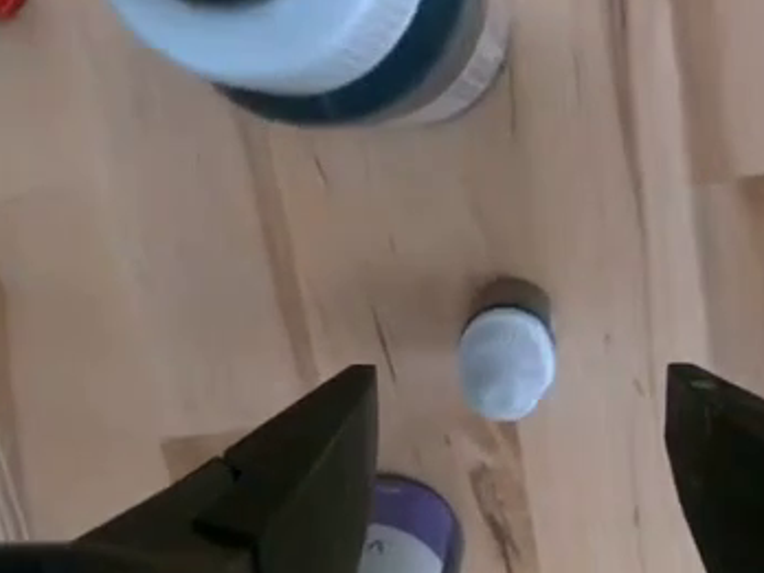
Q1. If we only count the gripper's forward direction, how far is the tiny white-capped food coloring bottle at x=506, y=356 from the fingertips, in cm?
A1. 1.2 cm

